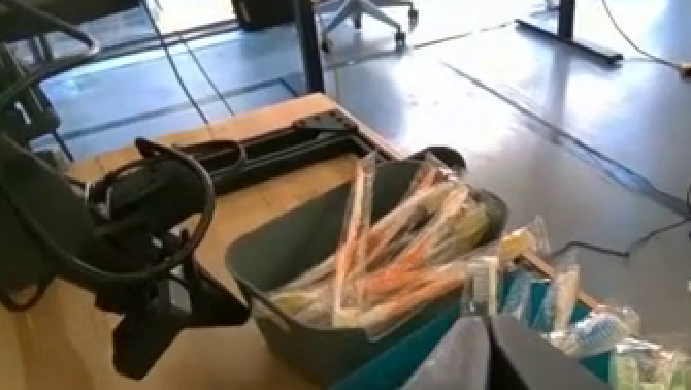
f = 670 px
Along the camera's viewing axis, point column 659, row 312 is 5ft out.
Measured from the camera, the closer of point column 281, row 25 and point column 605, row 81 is point column 605, row 81.
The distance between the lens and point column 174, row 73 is 11ft.
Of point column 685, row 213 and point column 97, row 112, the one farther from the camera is point column 97, row 112.
